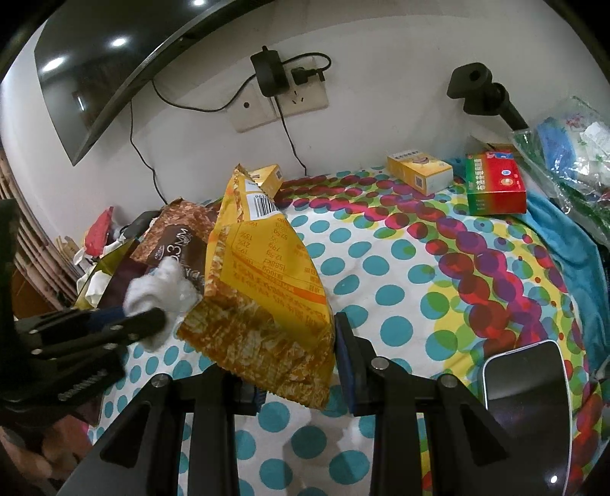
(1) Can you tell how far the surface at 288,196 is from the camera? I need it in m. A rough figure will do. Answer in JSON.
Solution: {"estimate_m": 0.36}
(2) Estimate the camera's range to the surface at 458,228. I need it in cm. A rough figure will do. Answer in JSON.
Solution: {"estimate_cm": 20}
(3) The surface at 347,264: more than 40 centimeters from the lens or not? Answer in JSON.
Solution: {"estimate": false}
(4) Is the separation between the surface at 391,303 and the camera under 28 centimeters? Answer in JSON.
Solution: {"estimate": true}
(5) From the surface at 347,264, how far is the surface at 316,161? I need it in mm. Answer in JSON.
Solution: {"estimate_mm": 230}
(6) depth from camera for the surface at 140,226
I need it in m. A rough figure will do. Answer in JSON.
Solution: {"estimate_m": 0.50}
